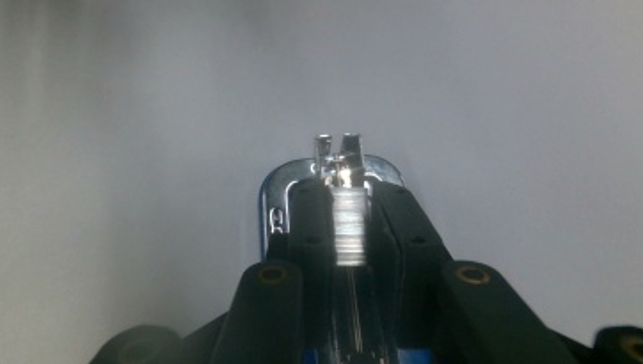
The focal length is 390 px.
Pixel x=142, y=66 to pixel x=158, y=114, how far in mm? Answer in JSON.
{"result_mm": 28}
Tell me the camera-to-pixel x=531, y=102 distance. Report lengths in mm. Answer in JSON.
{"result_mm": 179}
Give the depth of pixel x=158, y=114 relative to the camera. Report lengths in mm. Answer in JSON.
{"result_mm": 170}
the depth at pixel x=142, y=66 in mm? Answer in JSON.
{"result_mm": 179}
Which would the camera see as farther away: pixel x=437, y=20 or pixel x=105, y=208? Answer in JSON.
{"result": "pixel x=437, y=20"}
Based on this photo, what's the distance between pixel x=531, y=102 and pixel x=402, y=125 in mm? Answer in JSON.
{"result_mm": 62}
